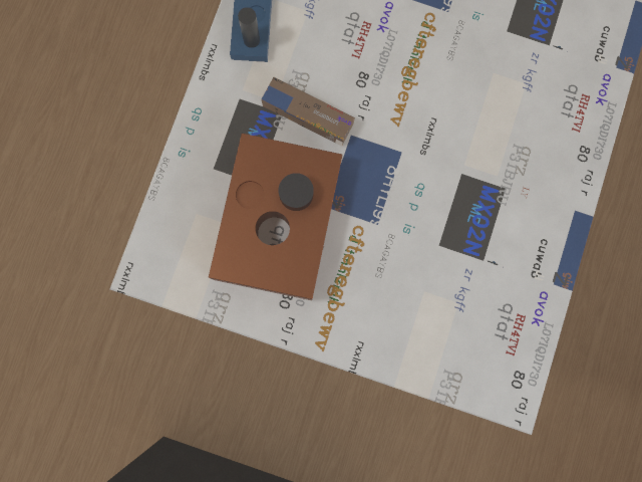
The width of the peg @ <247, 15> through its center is 2.2cm.
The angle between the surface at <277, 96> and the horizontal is 0 deg.
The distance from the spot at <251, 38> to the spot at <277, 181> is 18.7cm.
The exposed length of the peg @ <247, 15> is 6.4cm.
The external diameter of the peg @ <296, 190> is 4.2cm.
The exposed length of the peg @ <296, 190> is 2.2cm.
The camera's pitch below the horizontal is 82 deg.
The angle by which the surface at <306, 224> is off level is 0 deg.
